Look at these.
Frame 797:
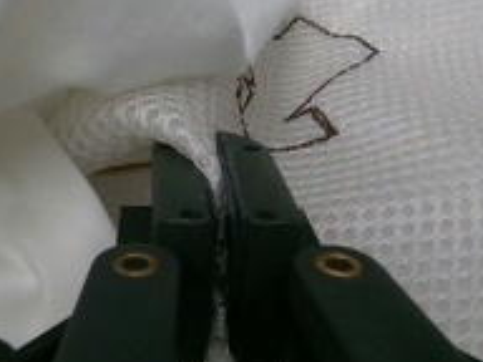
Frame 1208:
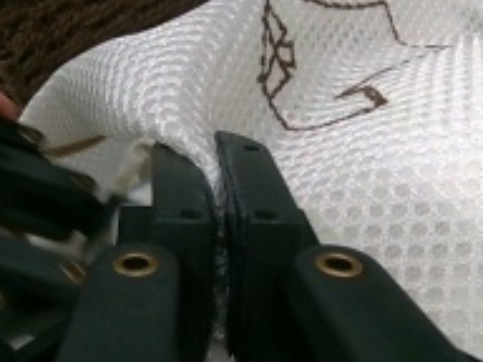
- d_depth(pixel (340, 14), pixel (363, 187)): 31 millimeters
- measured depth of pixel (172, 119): 130 millimeters
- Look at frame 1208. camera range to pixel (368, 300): 84 millimeters
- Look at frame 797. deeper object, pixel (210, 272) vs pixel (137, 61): pixel (137, 61)
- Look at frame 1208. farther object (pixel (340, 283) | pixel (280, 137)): pixel (280, 137)
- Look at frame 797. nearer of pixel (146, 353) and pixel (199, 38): pixel (146, 353)
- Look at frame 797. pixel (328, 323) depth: 63 millimeters
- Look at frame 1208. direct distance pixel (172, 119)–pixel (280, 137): 44 millimeters
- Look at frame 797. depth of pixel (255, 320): 81 millimeters
